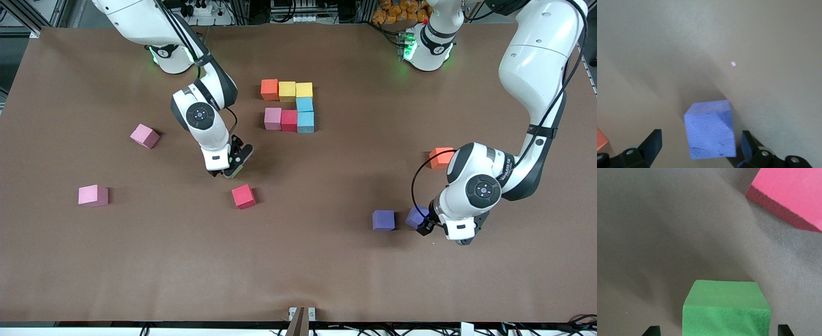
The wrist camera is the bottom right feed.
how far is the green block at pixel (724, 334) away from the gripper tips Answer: Around 3 cm to the green block at pixel (724, 334).
